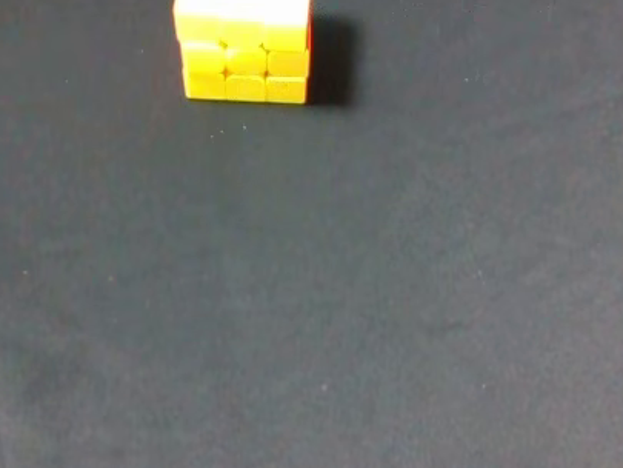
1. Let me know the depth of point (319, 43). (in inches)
~17.7in
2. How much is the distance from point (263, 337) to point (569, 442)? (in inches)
~4.8in
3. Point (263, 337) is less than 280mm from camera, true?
no
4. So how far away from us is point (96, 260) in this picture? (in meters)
~0.382m
